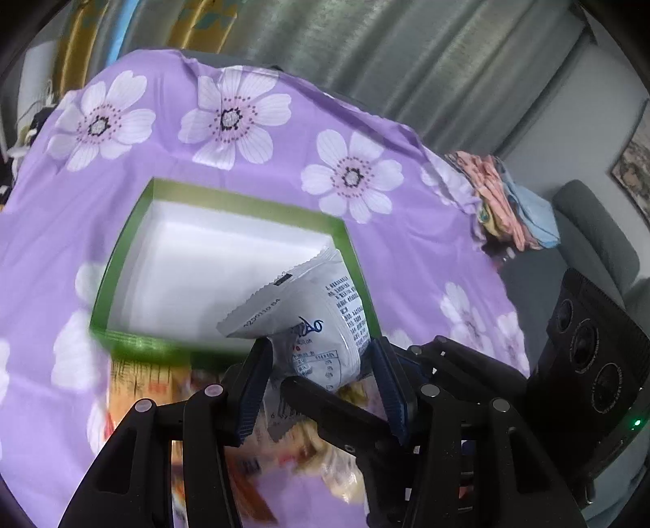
> What is the distance between the purple flower cloth at (243, 118) and the green box at (122, 260), measured point to point in inches? Reply in plain English.
The distance is about 14.5 in.
> Is the camera closer to the green box at (122, 260) than to the white snack packet at (315, 321)? Answer yes or no.
no
> How far does the surface at (381, 195) lie from the point of view of this shot in inches? Reply in plain English.
It's roughly 22.5 in from the lens.
> Which is more close to camera, the purple flower cloth at (243, 118) or the surface at (477, 131)? Reply in plain English.
I'd say the purple flower cloth at (243, 118).
> Camera distance of the surface at (256, 487) in inches? Reply in plain English.
Looks like 6.4 in.
> How far does the surface at (409, 430) lie from the point of view of this shot in inches? Reply in plain English.
Estimated at 2.7 in.
> What's the z-distance of the surface at (173, 351) from the camera in inches? Reply in plain English.
Roughly 6.3 in.
> Estimate how far the white snack packet at (315, 321) lies from the surface at (173, 351) in the physical scene. (Unit: inches) Reply in plain English.
Around 4.8 in.
